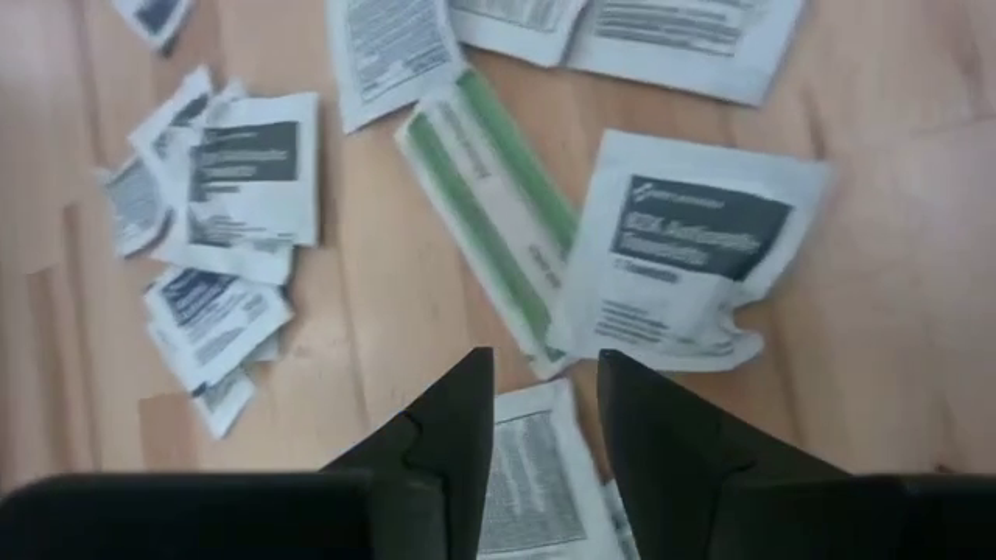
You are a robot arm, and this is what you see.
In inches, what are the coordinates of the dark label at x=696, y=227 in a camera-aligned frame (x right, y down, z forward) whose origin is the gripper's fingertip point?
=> 1.4, -1.2, 0.4
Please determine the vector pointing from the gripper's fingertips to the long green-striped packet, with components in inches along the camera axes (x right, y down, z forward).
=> -0.3, -1.5, 1.3
